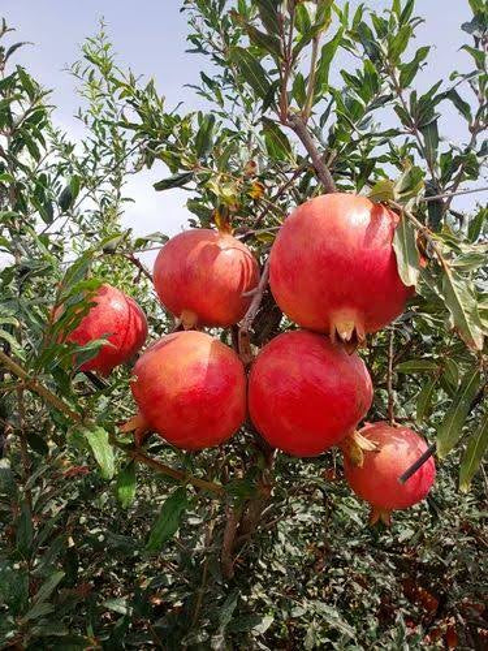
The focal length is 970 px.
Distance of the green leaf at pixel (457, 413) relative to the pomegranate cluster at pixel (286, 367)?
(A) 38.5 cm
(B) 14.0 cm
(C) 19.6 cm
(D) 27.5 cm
B
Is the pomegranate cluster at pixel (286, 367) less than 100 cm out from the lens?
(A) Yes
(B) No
A
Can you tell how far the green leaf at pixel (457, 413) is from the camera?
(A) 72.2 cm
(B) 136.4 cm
A
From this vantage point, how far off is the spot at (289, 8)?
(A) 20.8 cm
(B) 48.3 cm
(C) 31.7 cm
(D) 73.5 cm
D
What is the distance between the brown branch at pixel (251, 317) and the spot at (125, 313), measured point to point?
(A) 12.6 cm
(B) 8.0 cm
A
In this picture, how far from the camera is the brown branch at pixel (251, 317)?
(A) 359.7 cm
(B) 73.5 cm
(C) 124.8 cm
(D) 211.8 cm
B
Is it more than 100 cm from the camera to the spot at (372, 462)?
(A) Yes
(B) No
B
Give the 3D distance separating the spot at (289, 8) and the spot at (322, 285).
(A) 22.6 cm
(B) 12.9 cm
A
